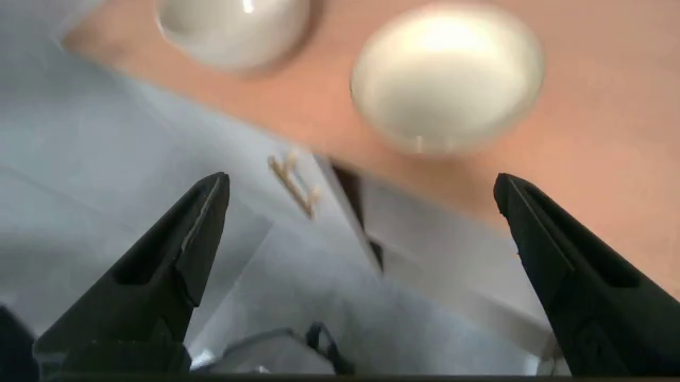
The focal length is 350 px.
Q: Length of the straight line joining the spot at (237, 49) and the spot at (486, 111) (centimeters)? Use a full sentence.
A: The 3D distance between the spot at (237, 49) and the spot at (486, 111) comes to 19.7 cm.
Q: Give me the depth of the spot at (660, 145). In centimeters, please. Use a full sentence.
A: From where the picture was taken, the spot at (660, 145) is about 22.8 cm away.
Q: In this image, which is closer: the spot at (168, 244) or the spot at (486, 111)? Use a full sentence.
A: Checking the spot at (168, 244) against the spot at (486, 111), the one with less depth is the spot at (168, 244).
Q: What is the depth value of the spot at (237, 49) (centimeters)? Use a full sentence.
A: The camera sees the spot at (237, 49) at a depth of 27.2 cm.
